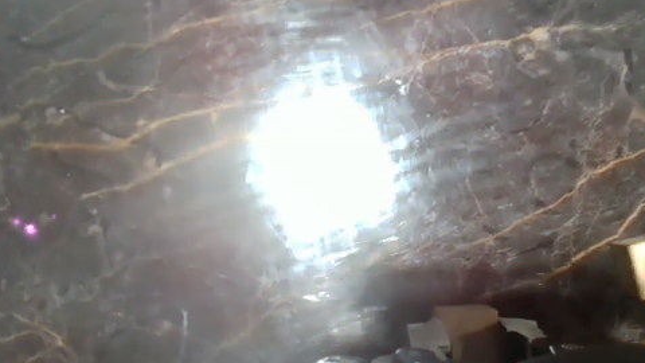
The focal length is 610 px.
Q1. What distance is there between the spot at (245,347) and the spot at (308,63) in centimeters? Use a full sentence.
A1. The distance separating the spot at (245,347) and the spot at (308,63) is roughly 11.0 centimetres.

Q2. How far from the camera would you say the spot at (341,19) is in centimeters? Use a full sentence.
A2. The estimated depth of the spot at (341,19) from the camera is 23.5 centimetres.

Q3. How much distance separates the camera from the spot at (308,63) in centimeters? Use a full sentence.
A3. The distance between the lens and the spot at (308,63) is 23.5 centimetres.

Q4. More than 10 centimetres between the camera and the spot at (410,93)? (yes/no)
A4. Yes.

